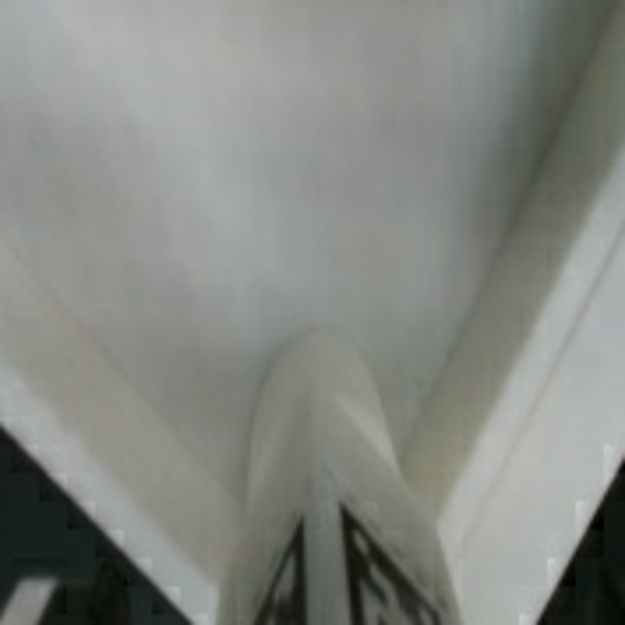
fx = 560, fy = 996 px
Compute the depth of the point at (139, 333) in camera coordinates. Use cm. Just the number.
13.2

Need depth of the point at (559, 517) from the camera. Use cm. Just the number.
11.7

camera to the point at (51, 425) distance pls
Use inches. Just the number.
4.2

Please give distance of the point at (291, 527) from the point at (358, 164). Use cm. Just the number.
6.7

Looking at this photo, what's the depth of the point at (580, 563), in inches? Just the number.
5.9

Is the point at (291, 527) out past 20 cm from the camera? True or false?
False.

